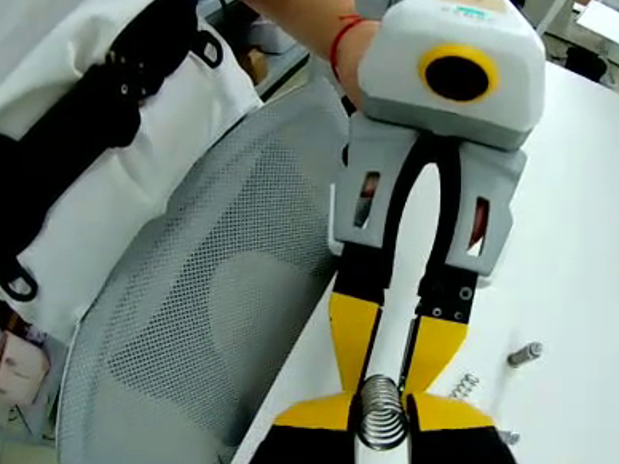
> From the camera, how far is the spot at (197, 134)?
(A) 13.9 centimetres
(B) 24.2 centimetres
(B)
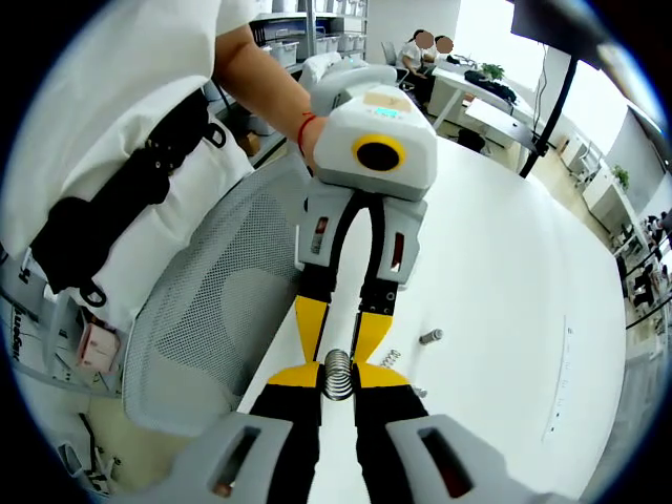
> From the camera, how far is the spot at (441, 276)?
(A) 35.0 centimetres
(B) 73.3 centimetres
(A)
